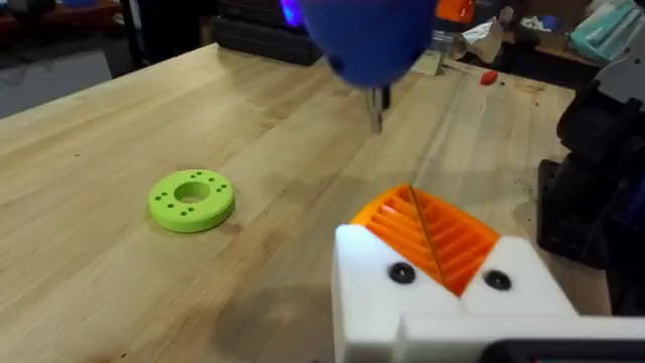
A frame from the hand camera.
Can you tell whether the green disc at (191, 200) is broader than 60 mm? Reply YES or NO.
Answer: YES.
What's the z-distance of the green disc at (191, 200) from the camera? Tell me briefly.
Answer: The z-distance from the camera to the green disc at (191, 200) is 16.3 in.
